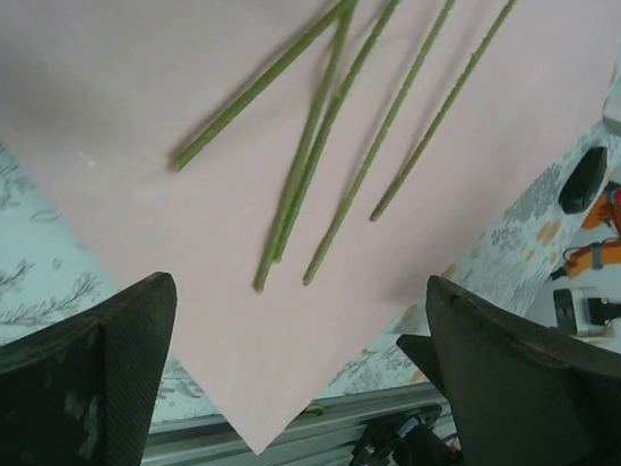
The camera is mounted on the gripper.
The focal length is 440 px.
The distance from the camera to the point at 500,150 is 41.5 centimetres.
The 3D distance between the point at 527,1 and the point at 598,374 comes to 34.8 centimetres.
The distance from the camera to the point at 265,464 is 40.9 centimetres.
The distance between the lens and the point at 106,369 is 9.7 centimetres.
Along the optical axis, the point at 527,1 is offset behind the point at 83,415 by 24.3 centimetres.
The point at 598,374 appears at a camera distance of 6.5 centimetres.
